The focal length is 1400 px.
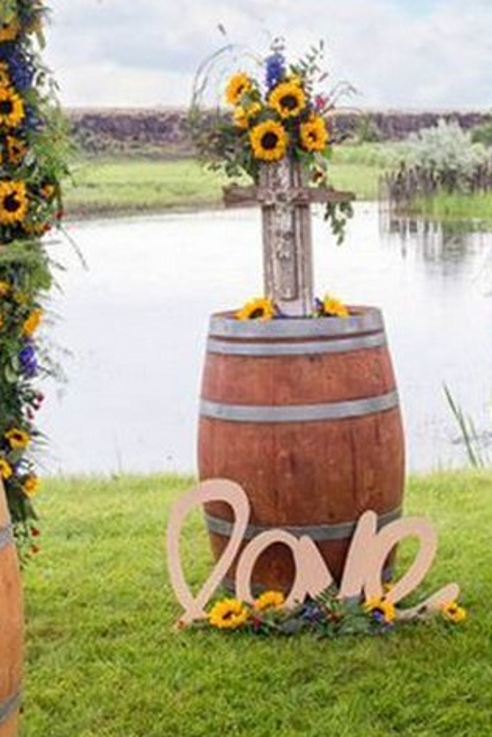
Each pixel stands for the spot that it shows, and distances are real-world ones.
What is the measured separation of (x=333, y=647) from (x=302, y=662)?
0.14 meters

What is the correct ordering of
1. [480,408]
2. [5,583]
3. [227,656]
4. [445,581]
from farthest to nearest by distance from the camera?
[480,408], [445,581], [227,656], [5,583]

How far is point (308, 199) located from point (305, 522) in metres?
0.96

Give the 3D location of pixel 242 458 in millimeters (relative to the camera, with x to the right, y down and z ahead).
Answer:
(-8, 258, 4097)

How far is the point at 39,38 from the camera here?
4123 millimetres

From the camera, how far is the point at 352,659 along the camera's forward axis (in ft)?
12.5

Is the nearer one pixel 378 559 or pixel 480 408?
pixel 378 559

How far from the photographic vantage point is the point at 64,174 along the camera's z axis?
421 centimetres

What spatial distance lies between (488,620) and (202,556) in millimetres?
1260

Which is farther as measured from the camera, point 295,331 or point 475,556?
point 475,556

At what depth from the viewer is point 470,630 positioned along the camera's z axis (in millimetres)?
4010

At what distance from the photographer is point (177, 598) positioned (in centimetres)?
427

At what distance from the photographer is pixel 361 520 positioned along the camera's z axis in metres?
3.94

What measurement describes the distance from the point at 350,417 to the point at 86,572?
1239 millimetres

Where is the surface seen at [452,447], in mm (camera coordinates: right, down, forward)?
(1067, 407, 7285)

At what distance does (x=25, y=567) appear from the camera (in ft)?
16.1

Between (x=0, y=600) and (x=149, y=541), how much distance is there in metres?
2.54

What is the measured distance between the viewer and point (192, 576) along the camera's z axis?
477 cm

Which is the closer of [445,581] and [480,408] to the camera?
[445,581]

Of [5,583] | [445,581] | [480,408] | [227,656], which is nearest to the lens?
[5,583]

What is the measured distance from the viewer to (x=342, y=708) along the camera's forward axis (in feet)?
11.4

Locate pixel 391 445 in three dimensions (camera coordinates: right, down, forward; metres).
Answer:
(0.43, 0.23, 4.19)

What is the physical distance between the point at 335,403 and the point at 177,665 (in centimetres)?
85
